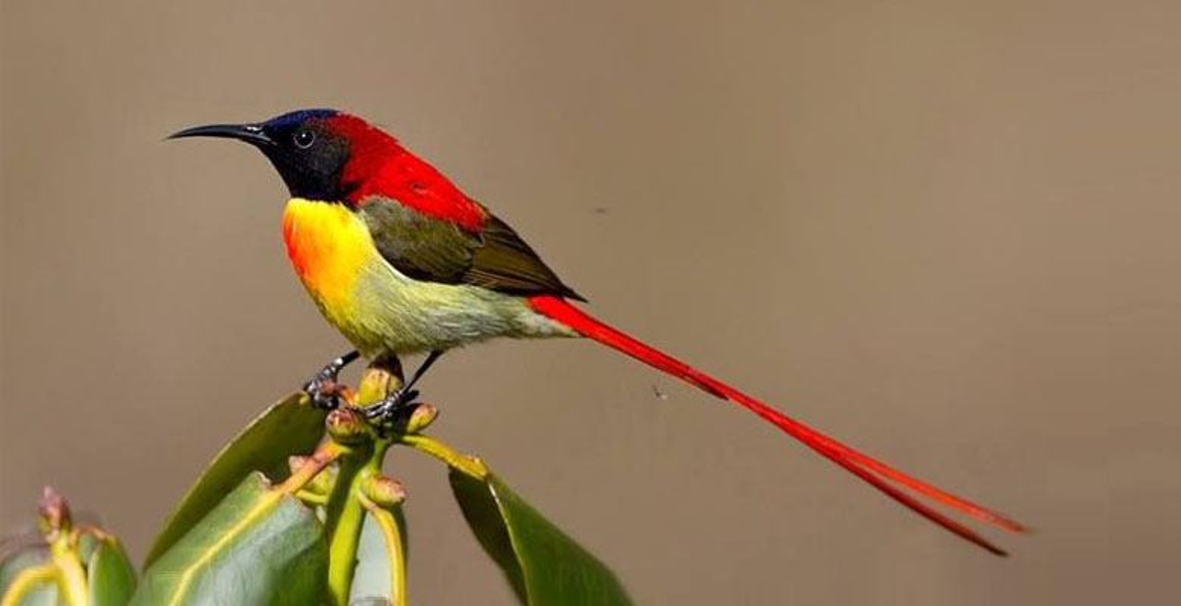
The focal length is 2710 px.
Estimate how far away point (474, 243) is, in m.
0.508
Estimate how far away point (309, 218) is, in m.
0.496
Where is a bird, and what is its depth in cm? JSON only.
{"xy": [467, 279], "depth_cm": 50.9}
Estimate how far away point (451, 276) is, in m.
0.509
